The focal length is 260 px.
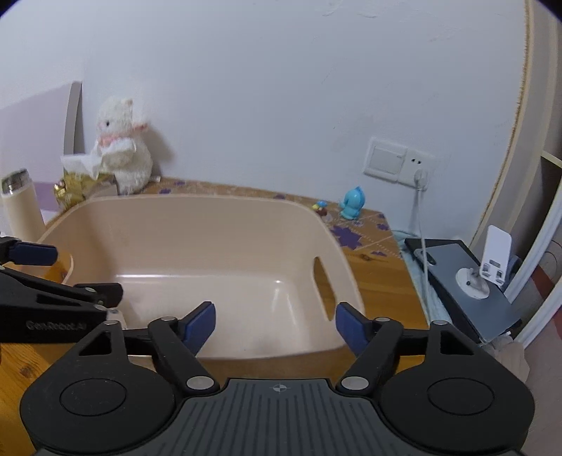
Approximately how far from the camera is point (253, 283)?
13.78 inches

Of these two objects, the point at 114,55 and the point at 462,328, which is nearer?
the point at 462,328

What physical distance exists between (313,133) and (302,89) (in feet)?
0.338

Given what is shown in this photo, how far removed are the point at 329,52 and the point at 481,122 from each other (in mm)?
406

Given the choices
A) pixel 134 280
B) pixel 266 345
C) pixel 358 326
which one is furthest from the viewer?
pixel 134 280

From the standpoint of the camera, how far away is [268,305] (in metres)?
0.326

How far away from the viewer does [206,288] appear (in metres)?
0.331

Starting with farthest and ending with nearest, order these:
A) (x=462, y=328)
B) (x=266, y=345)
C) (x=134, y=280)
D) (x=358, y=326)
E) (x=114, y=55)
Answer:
(x=114, y=55) → (x=462, y=328) → (x=134, y=280) → (x=266, y=345) → (x=358, y=326)

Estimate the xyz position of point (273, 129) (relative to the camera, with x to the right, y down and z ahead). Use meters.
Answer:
(-0.011, -0.261, 0.544)

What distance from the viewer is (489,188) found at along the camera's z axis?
0.538 metres

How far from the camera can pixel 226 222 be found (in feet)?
1.039

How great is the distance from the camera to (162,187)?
1.898ft

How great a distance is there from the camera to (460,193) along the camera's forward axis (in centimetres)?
56.4

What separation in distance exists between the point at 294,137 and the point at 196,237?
354mm

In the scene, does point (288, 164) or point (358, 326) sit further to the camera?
point (288, 164)

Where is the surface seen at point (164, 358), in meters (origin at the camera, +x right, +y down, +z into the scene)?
(-0.033, 0.033, 0.066)

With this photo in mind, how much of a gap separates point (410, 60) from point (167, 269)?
62.2cm

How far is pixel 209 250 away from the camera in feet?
1.095

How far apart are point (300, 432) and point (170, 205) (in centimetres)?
29.8

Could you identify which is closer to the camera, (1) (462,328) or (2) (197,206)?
(2) (197,206)

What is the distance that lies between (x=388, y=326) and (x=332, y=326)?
143 millimetres

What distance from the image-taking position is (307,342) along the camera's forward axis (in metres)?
0.275

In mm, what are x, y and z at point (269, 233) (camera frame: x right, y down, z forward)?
(-12, -16, 331)
